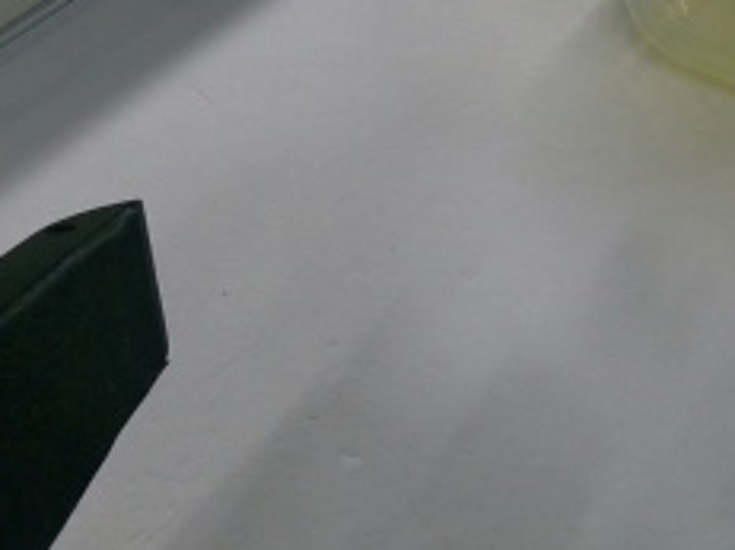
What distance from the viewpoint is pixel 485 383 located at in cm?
13.3

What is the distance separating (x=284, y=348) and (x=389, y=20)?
9.3cm

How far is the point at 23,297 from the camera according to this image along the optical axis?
72 mm

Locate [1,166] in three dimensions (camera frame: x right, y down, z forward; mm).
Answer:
(-87, -26, 172)

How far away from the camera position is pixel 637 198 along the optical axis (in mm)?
147

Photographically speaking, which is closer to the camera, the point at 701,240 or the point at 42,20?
the point at 701,240

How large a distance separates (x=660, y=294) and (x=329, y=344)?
2.68 inches

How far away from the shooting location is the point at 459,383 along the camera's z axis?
0.13 m

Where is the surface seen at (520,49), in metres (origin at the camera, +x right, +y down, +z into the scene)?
(0.039, -0.057, 0.171)

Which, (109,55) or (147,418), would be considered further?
(109,55)

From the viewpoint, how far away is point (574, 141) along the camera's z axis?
0.16 metres

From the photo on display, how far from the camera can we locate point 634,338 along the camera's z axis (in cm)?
13.3

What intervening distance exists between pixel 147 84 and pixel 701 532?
0.16 m

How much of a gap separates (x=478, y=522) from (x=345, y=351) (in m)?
0.04

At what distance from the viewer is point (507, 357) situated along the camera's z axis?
0.442ft

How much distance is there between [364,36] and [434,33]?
1.8 cm

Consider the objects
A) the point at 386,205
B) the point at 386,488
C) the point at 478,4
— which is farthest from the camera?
the point at 478,4

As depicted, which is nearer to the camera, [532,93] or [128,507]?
[128,507]

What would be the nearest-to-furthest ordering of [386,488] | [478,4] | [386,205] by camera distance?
[386,488]
[386,205]
[478,4]

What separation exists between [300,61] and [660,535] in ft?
0.44

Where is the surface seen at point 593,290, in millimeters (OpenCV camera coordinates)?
(47, 3, 139)

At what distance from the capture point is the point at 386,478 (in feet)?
0.42

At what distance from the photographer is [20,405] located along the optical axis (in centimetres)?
7.1
